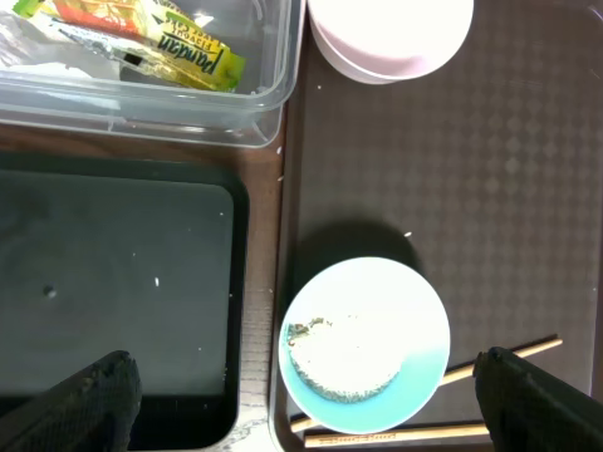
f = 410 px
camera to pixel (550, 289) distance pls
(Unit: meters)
0.348
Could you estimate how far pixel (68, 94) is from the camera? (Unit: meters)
0.230
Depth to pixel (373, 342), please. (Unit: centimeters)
31.2
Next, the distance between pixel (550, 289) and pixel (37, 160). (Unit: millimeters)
416
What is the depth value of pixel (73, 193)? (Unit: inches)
11.4
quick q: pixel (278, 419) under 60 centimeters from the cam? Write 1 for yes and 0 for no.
1
